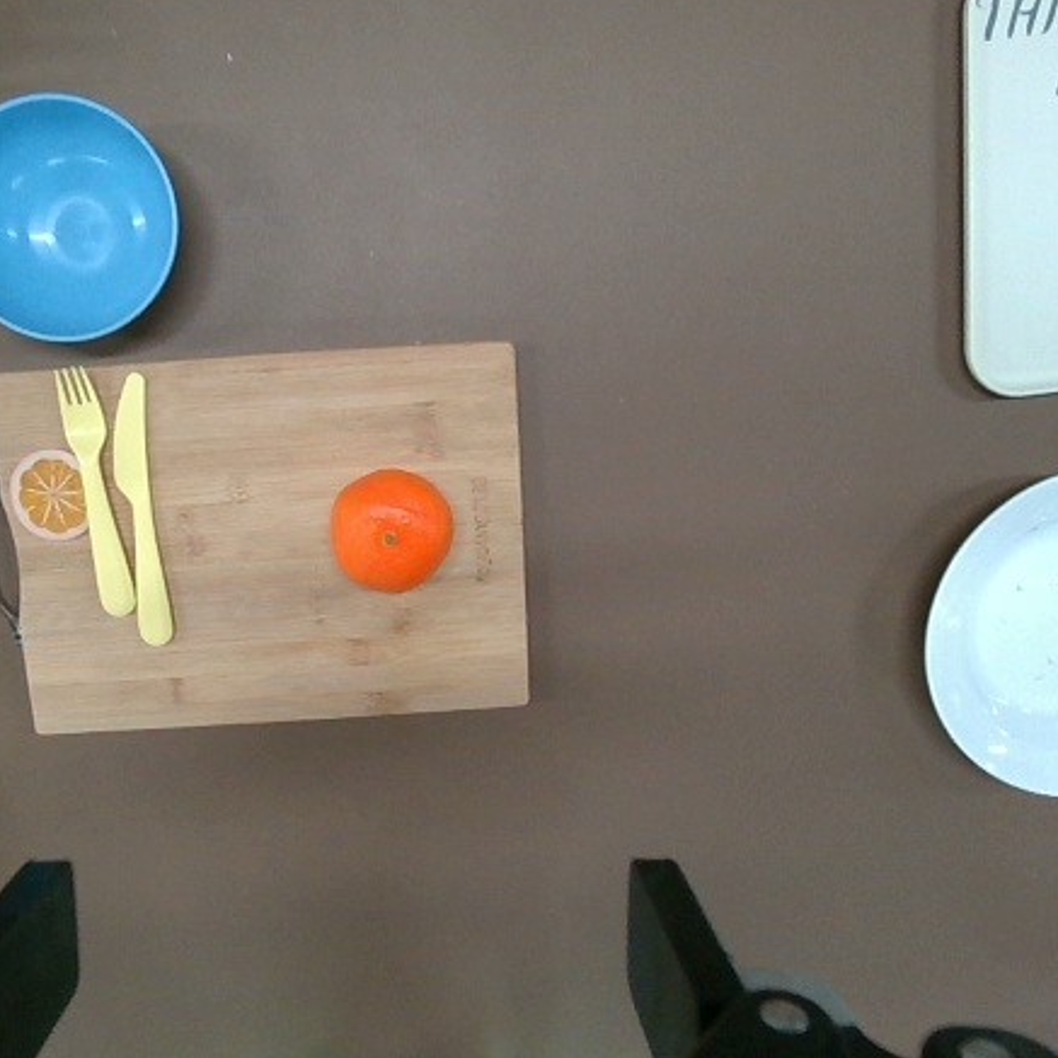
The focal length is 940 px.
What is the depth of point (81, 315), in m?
0.563
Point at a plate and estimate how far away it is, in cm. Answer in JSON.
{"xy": [1054, 618], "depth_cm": 62.6}
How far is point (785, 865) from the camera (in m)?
0.658
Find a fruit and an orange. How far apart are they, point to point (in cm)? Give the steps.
Fruit: at (393, 521), depth ≈ 54.2 cm
Orange: at (44, 485), depth ≈ 58.8 cm
Gap across the image ≈ 22.1 cm
Depth gap = 58.8 - 54.2 = 4.6 cm
Straight-line distance = sqrt(gap across the image^2 + depth gap^2) = sqrt(22.1^2 + 4.6^2) = 22.6 cm
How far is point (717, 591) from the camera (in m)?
0.624
